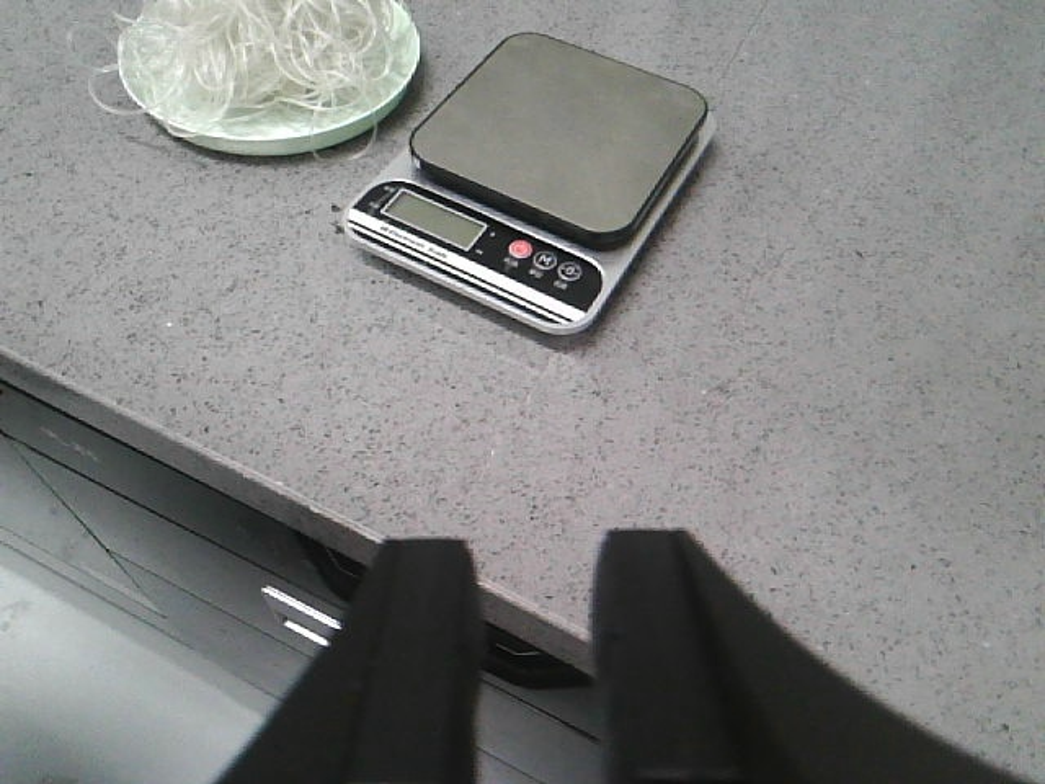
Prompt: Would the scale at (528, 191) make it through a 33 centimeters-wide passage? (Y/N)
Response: Y

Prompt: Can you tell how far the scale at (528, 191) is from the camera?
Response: 42.5 centimeters

